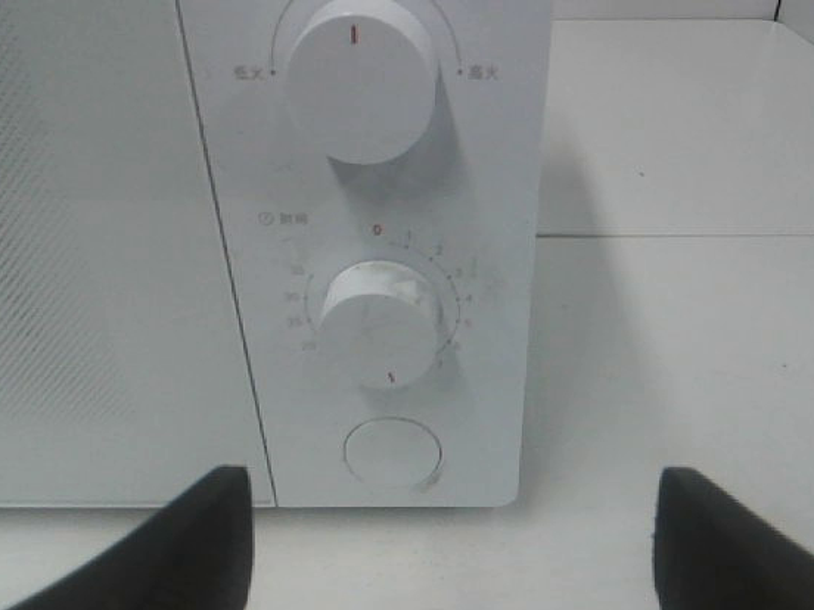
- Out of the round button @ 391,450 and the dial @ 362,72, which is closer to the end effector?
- closer: the dial
